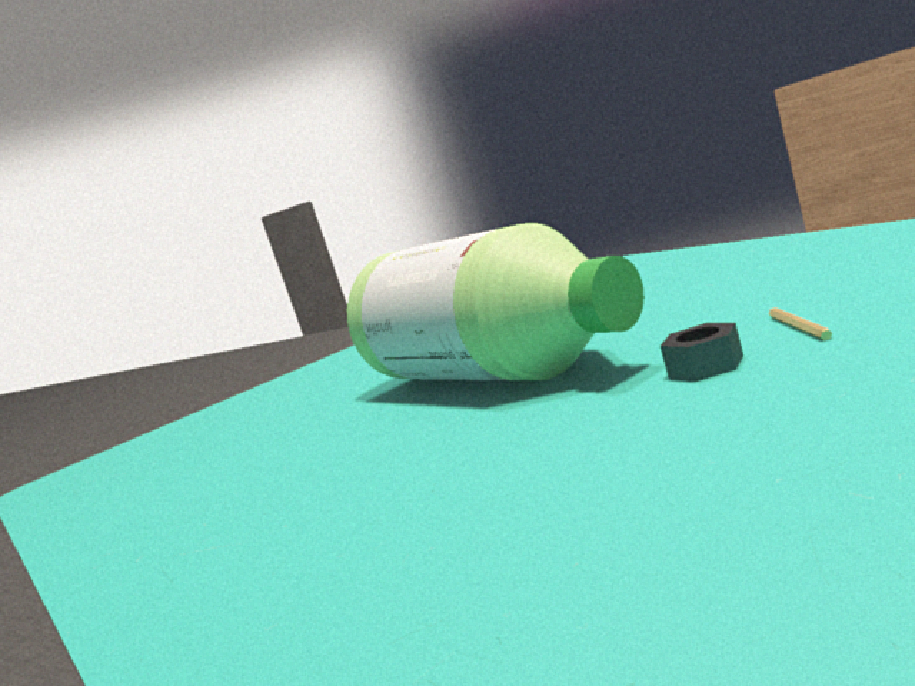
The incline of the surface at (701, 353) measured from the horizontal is 90 deg.
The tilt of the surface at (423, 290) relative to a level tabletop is 58 deg.
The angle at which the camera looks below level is 11 deg.
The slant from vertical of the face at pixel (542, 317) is 5 deg.
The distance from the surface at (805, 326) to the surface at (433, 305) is 15.2 centimetres.
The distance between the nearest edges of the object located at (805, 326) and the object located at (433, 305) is 5.7 centimetres.
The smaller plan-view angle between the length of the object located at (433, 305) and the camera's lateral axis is 51 deg.
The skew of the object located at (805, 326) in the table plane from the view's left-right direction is 89 deg.
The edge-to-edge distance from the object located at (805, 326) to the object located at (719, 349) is 2.5 centimetres.
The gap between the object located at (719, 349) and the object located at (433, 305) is 1.3 centimetres.
